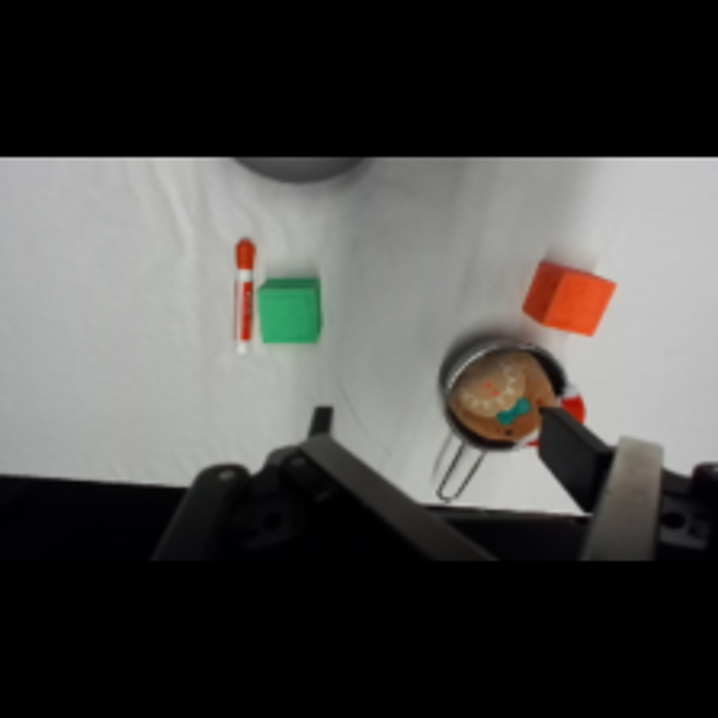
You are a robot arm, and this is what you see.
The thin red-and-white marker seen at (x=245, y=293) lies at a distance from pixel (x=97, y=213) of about 161 mm.
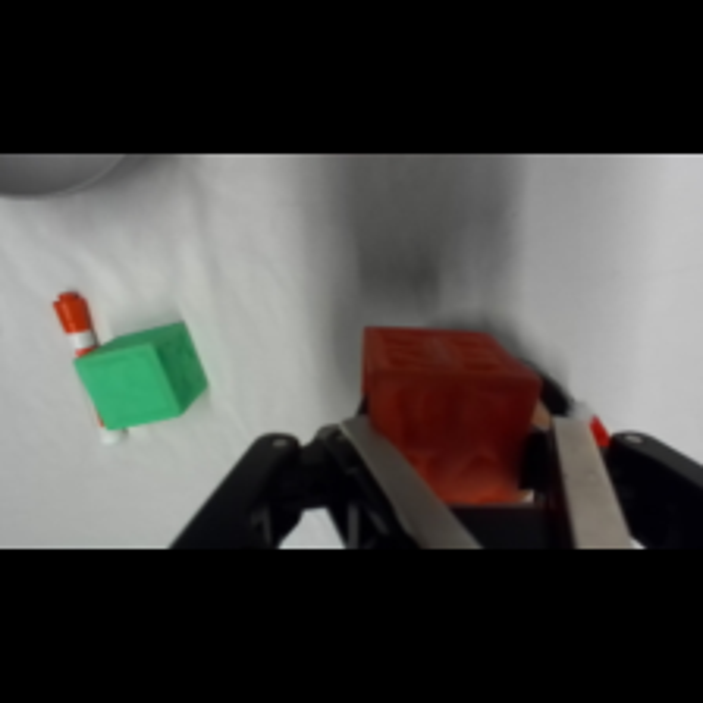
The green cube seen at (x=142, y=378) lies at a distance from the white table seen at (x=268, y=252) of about 118 mm.
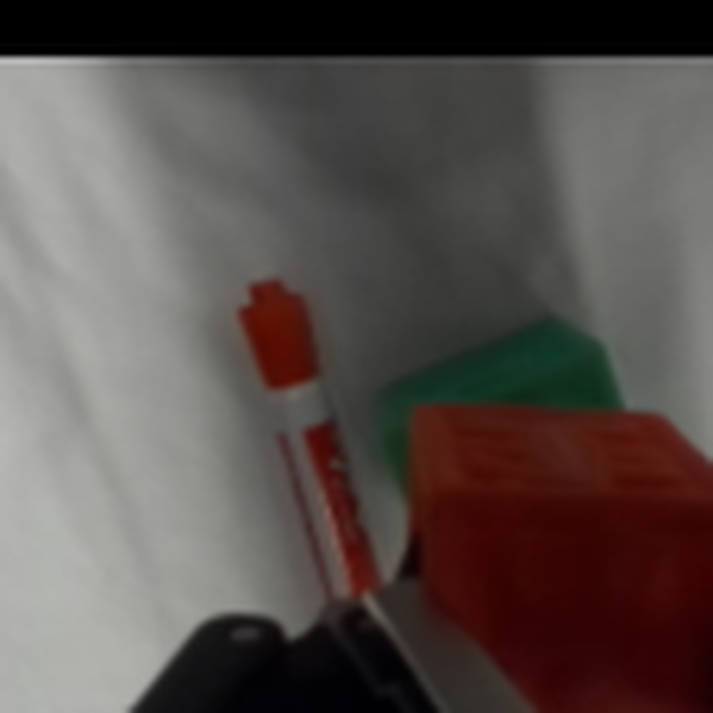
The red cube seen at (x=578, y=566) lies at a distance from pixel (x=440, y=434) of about 34 mm.
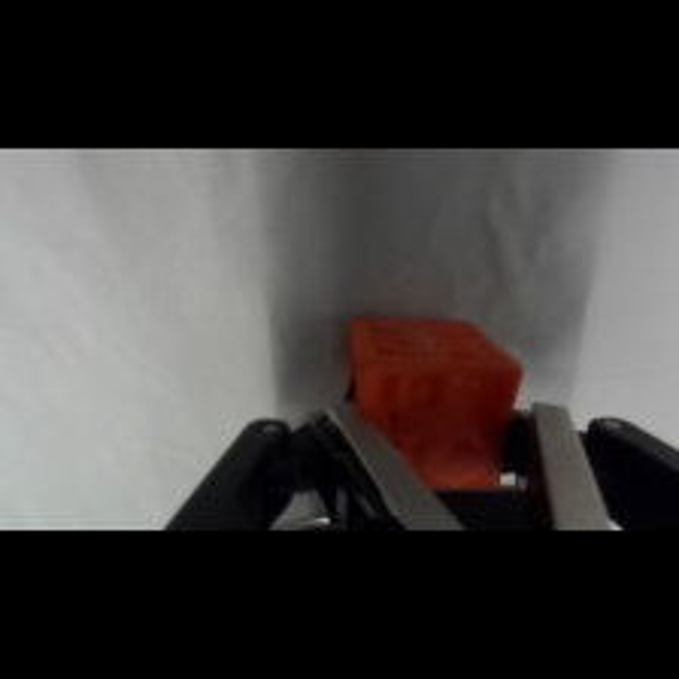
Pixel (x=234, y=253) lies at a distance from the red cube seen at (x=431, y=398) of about 100 mm.
